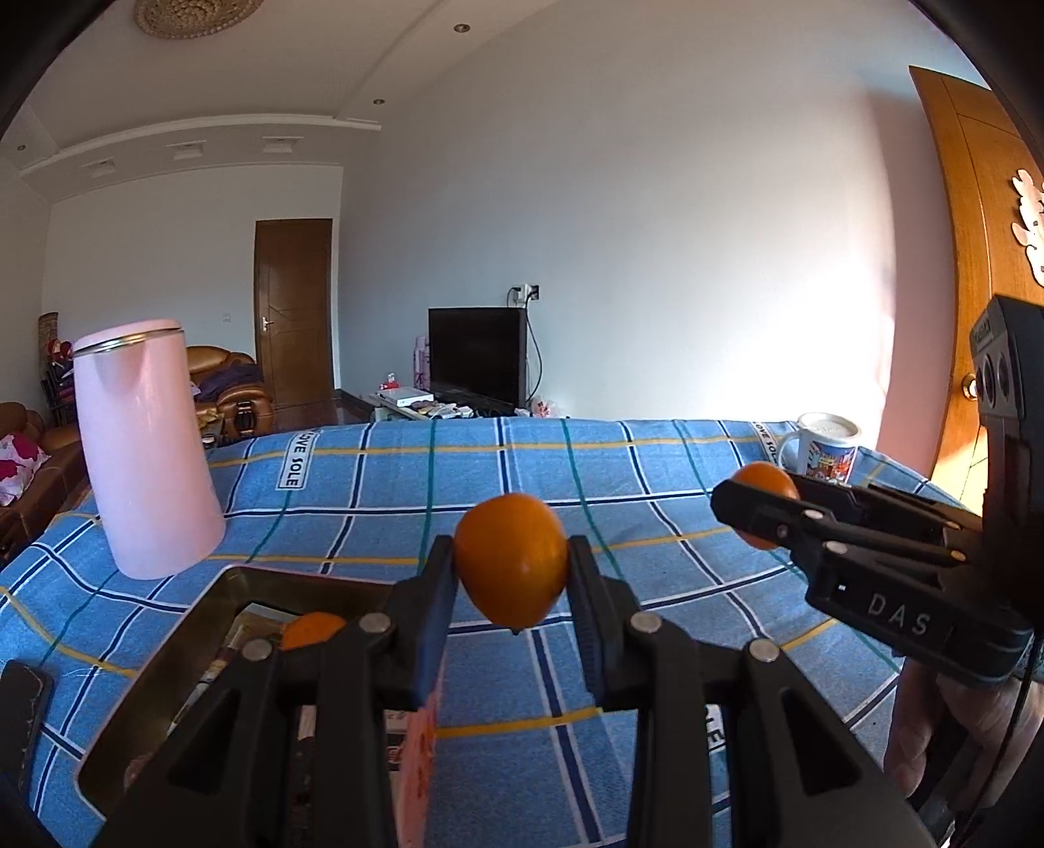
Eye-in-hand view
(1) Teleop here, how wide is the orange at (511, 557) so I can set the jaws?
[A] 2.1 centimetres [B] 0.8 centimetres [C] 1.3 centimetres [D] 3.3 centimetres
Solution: D
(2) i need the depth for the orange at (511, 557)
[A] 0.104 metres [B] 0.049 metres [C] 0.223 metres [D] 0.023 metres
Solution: A
